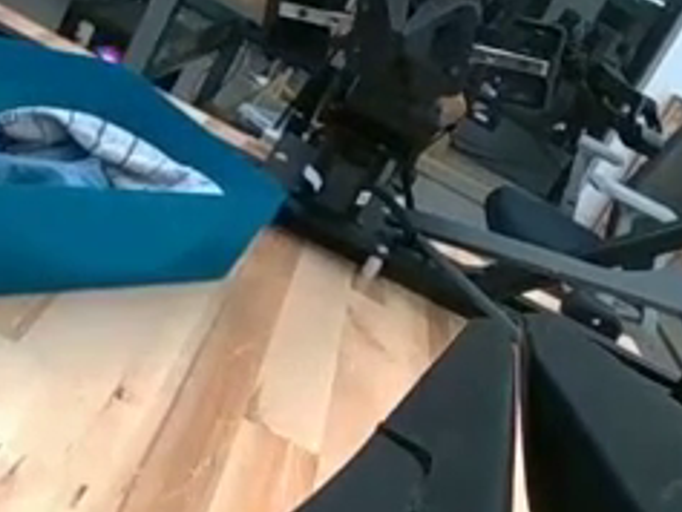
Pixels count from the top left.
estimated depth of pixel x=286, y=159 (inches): 31.2
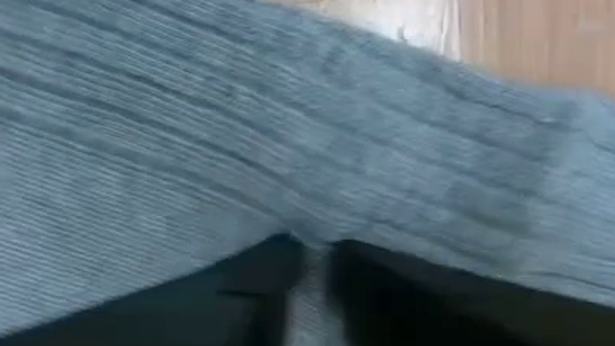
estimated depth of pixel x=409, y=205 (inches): 4.2
